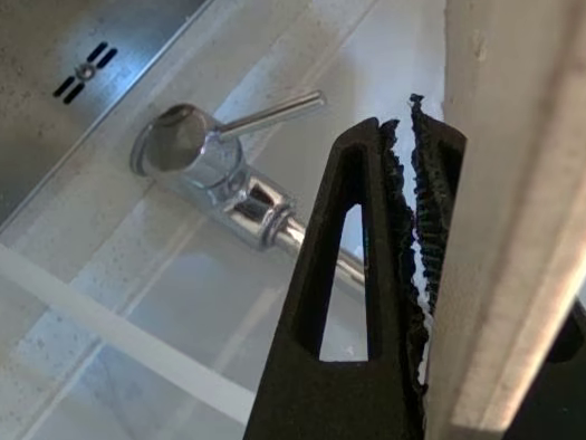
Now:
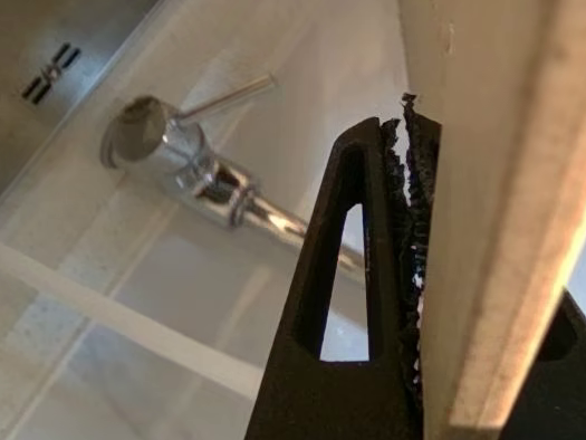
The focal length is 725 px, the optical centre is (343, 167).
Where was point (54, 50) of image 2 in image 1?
[89, 48]
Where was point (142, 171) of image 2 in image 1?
[172, 181]
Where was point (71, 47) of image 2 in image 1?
[108, 46]
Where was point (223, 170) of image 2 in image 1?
[257, 187]
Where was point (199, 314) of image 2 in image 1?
[220, 334]
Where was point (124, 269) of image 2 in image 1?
[145, 282]
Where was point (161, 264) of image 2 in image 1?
[184, 278]
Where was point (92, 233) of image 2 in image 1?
[114, 242]
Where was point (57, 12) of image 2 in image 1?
[95, 9]
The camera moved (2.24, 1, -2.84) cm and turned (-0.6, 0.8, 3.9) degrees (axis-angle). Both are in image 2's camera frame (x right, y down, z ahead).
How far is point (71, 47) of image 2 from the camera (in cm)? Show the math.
Match in image 1: (108, 46)
Lens distortion: small
Without the rotation = (108, 46) rotated by (0.6, -0.8, -3.9) degrees = (88, 54)
Parallax in x = 88 - 71 = 17 px
Pixels from centre = 88 - 343 = -255 px
Depth = (focal length * move right - pixels from centre * move ahead) / parallax = (725 * 2.24 - (-255) * (-2.84)) / 17 = (1624 - 724.2) / 17 = 899.8 / 17 = 52.9 cm
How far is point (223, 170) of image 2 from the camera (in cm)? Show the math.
Match in image 1: (257, 187)
Lens distortion: small
Without the rotation = (257, 187) rotated by (0.6, -0.8, -3.9) degrees = (248, 186)
Parallax in x = 248 - 223 = 25 px
Pixels from centre = 248 - 343 = -95 px
Depth = (focal length * move right - pixels from centre * move ahead) / parallax = (725 * 2.24 - (-95) * (-2.84)) / 25 = (1624 - 269.8) / 25 = 1354.2 / 25 = 54.2 cm
